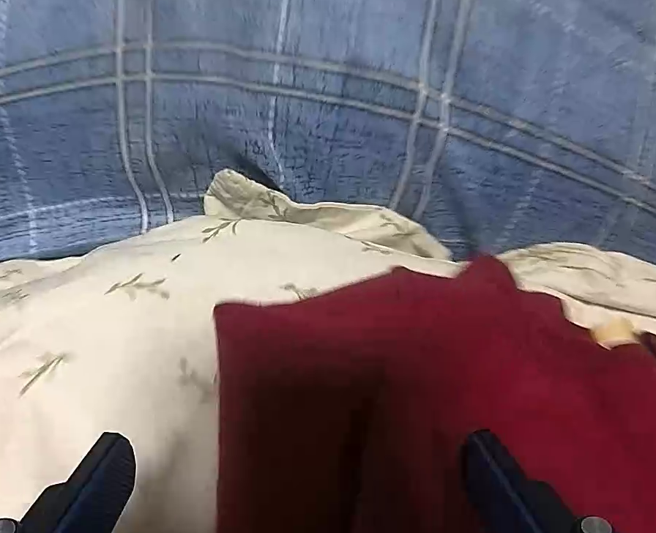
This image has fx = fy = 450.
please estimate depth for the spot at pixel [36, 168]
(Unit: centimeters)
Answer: I'd estimate 16.7 cm.
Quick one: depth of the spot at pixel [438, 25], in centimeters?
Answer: It's 14.8 cm away.
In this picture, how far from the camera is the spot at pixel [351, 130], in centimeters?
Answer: 16.2 cm, roughly.
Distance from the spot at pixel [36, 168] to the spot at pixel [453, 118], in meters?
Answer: Roughly 0.174 m in a straight line.
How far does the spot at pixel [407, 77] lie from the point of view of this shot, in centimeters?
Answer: Approximately 15.5 cm.
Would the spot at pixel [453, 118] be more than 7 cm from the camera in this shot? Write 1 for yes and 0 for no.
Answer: 1
